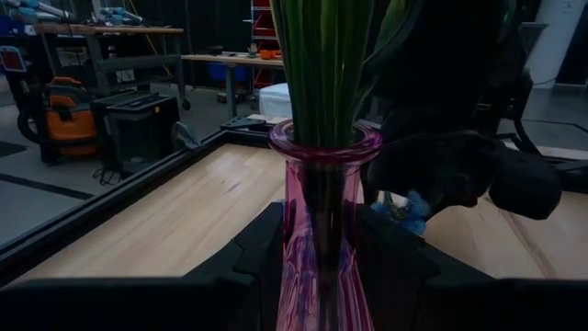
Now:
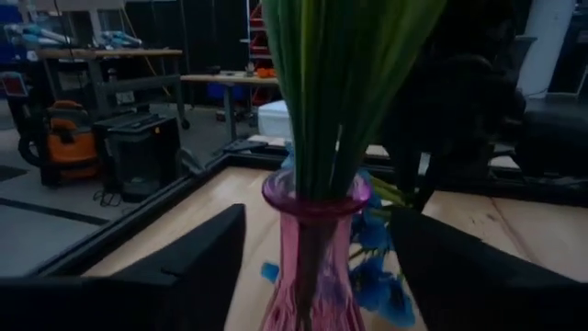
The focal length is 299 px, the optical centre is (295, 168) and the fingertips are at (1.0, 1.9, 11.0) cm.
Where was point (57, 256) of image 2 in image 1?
[47, 223]
